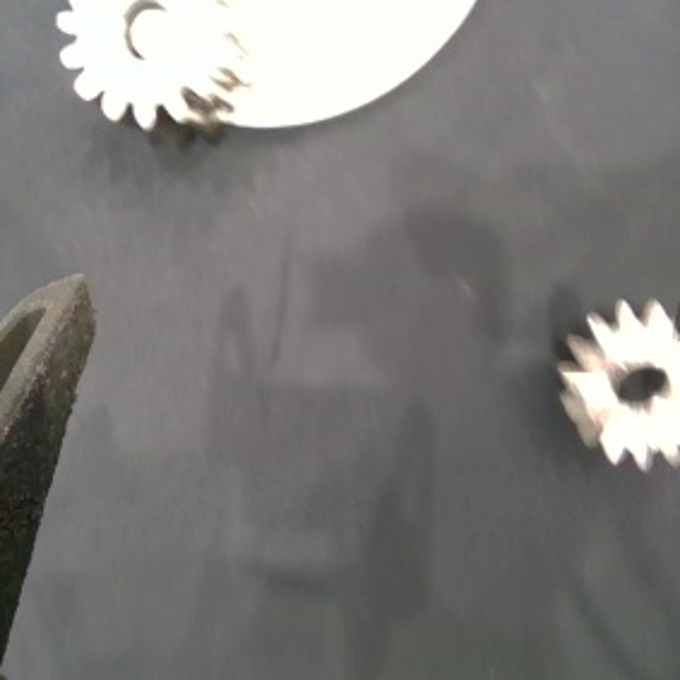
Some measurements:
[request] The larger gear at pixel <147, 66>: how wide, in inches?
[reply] I'd estimate 1.5 in.
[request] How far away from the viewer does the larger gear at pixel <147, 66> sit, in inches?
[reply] Around 9.4 in.
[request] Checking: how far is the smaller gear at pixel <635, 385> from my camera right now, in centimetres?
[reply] The camera is 20.9 cm from the smaller gear at pixel <635, 385>.
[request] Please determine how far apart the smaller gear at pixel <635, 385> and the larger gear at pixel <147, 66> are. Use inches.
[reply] Roughly 6.7 in.
